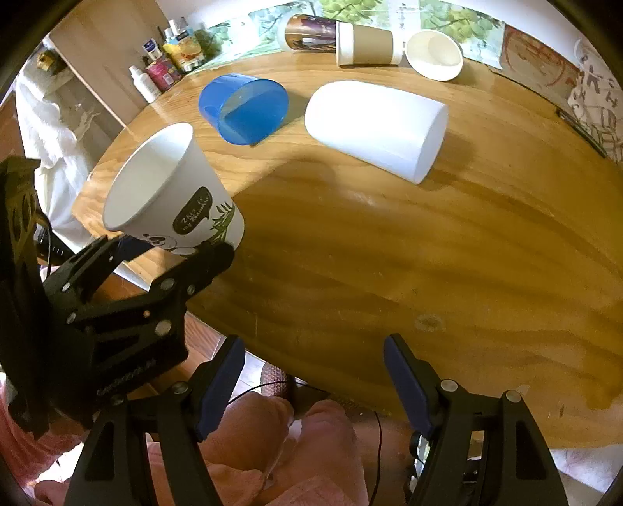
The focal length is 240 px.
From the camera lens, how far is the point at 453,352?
0.373 ft

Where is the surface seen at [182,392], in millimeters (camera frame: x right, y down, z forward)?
(-47, 42, 68)

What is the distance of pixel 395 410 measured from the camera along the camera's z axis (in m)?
0.111

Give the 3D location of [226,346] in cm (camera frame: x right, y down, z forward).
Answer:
(-4.0, 3.2, 10.0)

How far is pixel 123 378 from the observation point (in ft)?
0.214

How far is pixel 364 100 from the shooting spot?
0.391ft

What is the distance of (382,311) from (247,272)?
3.53 inches

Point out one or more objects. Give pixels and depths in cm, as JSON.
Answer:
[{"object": "white cup", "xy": [378, 125], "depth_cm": 11.8}, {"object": "blue cup", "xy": [245, 109], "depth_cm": 16.3}]

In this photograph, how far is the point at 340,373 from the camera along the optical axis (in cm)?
12.5

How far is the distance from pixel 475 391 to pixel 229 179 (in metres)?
0.241

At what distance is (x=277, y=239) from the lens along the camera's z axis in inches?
6.26

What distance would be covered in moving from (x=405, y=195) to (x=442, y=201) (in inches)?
1.04

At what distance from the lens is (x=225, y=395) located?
0.083 meters

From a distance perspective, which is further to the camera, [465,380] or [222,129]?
[222,129]

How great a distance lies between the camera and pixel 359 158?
0.147m

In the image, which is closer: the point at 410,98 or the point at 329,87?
the point at 410,98

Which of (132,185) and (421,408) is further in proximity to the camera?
(132,185)
